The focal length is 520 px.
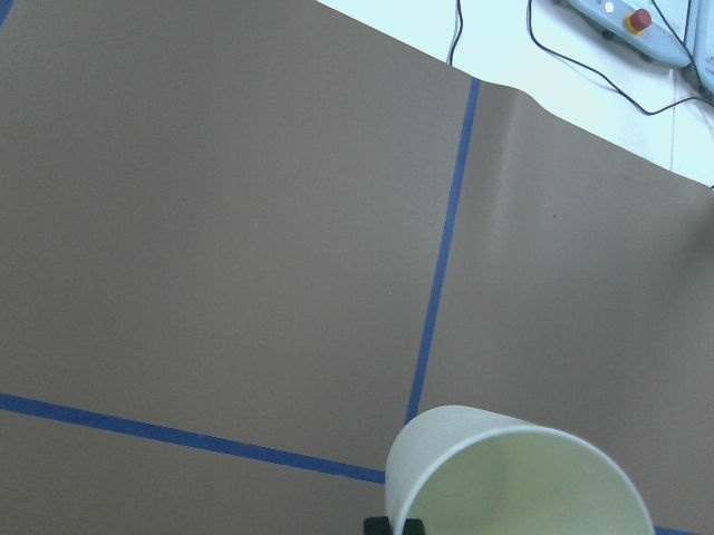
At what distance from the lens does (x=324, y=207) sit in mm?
501

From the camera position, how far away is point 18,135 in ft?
1.277

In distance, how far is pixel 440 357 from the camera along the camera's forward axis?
538 mm

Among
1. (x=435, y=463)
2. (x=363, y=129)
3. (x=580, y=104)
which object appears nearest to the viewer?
(x=435, y=463)

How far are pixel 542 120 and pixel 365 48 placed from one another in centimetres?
25.1

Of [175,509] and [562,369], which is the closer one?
[175,509]

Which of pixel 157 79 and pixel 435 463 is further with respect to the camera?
pixel 157 79

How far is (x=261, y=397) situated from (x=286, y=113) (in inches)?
10.43

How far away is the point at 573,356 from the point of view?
0.625 m

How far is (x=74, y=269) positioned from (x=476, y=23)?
0.611 m

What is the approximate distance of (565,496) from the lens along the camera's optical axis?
0.669 feet

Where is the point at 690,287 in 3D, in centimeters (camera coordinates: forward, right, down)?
(71.7, 46.1, 2.3)

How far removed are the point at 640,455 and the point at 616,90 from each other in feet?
1.816

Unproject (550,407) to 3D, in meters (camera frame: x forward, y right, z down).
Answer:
(0.598, 0.222, 0.158)

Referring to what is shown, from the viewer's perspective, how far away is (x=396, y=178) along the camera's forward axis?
1.784 ft

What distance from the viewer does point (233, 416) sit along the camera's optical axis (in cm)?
43.5

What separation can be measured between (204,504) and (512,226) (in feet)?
1.418

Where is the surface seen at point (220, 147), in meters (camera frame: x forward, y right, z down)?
(0.461, -0.122, -0.109)

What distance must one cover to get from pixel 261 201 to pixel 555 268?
36.7 centimetres

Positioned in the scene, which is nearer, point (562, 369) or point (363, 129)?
point (363, 129)

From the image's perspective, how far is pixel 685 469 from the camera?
0.686 m

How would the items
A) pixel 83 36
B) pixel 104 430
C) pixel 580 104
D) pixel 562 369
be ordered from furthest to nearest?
pixel 580 104
pixel 562 369
pixel 83 36
pixel 104 430

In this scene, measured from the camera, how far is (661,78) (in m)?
0.904
